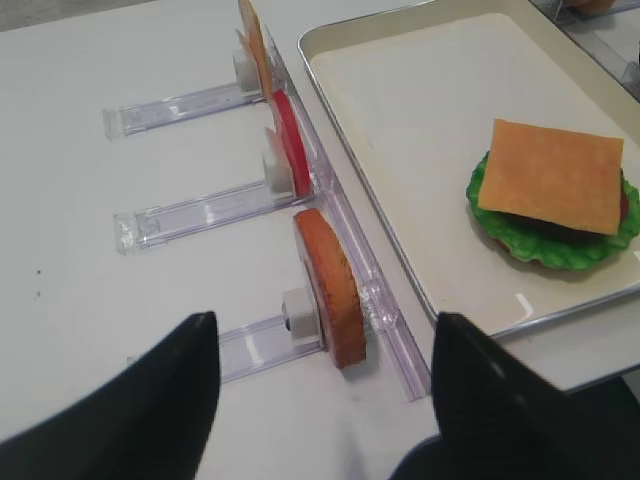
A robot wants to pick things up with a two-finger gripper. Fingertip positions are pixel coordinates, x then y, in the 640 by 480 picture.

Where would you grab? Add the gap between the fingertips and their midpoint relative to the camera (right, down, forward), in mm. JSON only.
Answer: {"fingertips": [[295, 290], [362, 270]], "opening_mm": 41, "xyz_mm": [5, 36, 284]}

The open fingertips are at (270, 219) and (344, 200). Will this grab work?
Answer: No

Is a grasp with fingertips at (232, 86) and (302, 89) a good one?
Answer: No

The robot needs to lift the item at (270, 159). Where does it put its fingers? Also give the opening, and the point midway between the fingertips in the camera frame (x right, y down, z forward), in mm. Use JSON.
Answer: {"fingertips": [[256, 145], [321, 127]], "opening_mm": 52, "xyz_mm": [-24, -63, 376]}

